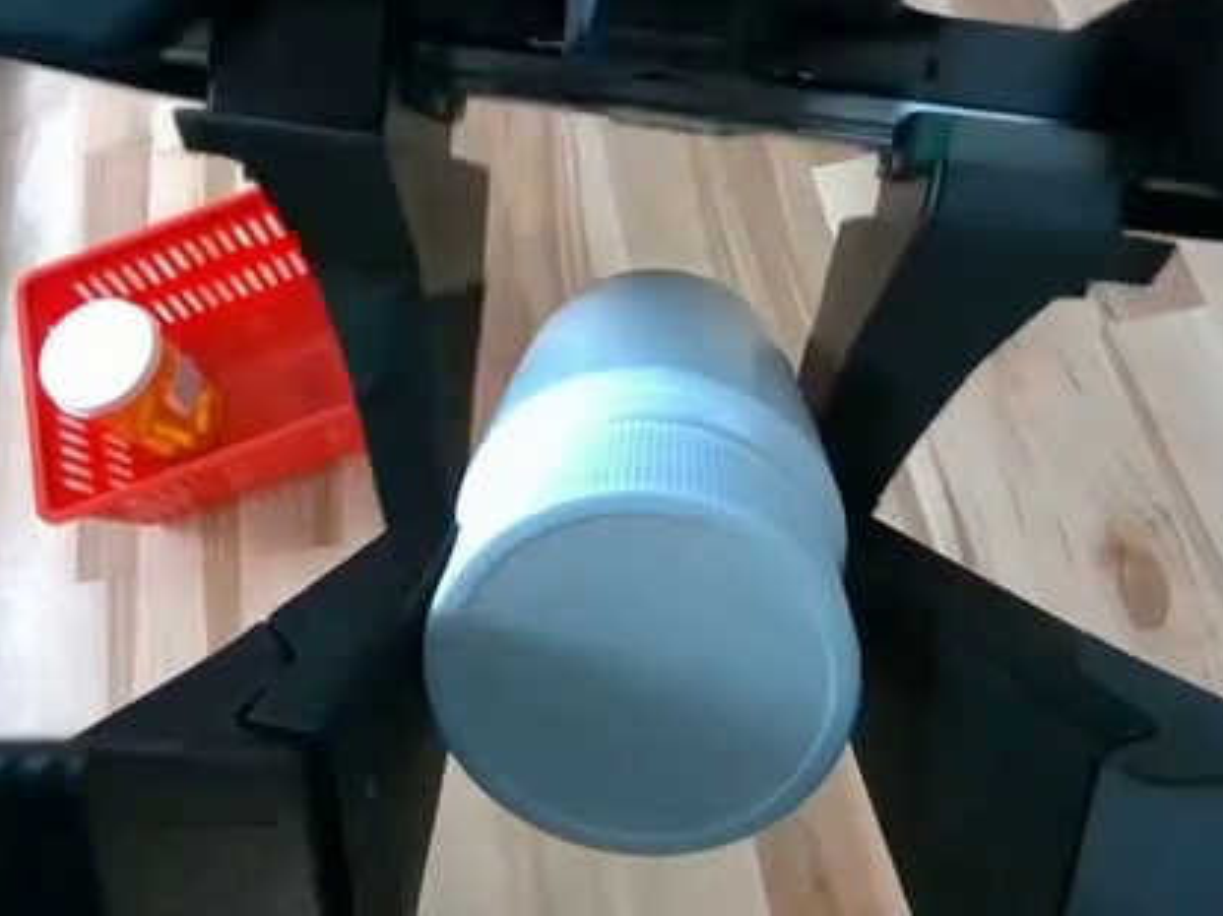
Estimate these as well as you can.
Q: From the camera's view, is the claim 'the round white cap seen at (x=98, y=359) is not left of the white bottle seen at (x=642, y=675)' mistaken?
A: Yes.
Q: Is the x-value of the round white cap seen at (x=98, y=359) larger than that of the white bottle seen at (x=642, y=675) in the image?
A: No.
